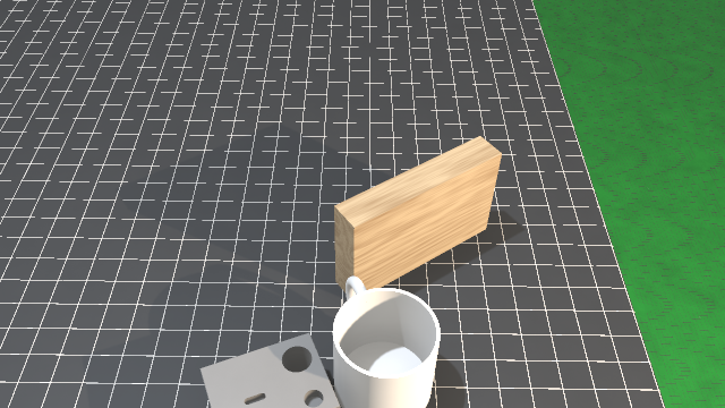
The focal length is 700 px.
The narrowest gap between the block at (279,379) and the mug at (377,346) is 0.9 centimetres.
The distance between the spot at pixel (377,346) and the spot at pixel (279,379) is 11.0 centimetres.
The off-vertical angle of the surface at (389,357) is 90 degrees.
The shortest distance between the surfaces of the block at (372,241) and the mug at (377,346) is 1.1 centimetres.
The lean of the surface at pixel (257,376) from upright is 90 degrees.
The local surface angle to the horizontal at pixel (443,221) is 90 degrees.
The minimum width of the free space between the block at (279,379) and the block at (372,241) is 7.7 centimetres.
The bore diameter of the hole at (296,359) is 2.4 centimetres.
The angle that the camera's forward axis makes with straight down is 44 degrees.
